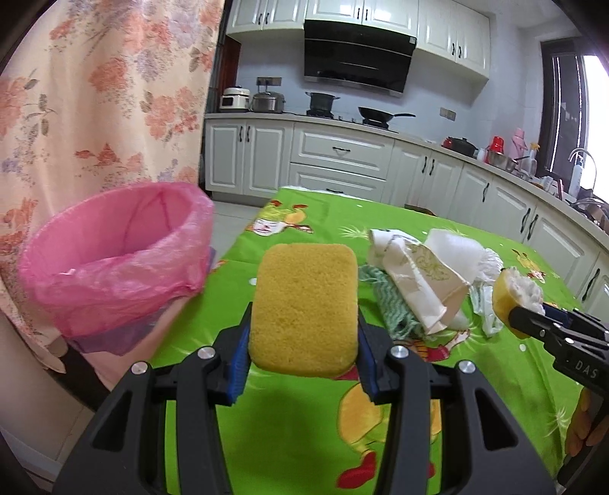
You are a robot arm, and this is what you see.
How wide must the gripper open to fit around the clean yellow sponge at pixel (303, 332)? Tell me briefly.
Answer:
1.8 inches, roughly.
So which is further, the clean yellow sponge at pixel (303, 332) or the pink bag? Answer in a sentence.
Answer:
The pink bag is further away.
